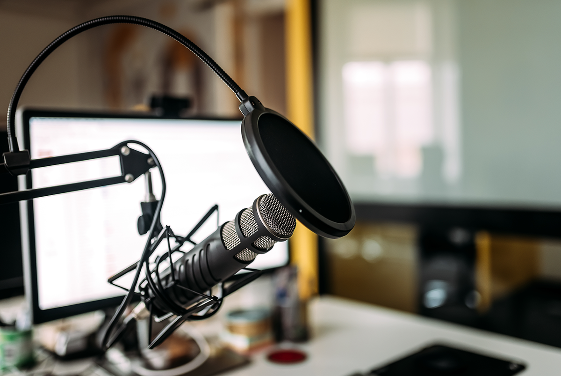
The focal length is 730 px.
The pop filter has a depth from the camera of 32.7 in.
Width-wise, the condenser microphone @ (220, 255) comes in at 2.2 in.
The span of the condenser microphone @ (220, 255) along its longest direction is 8.4 in.
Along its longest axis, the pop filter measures 7.5 in.
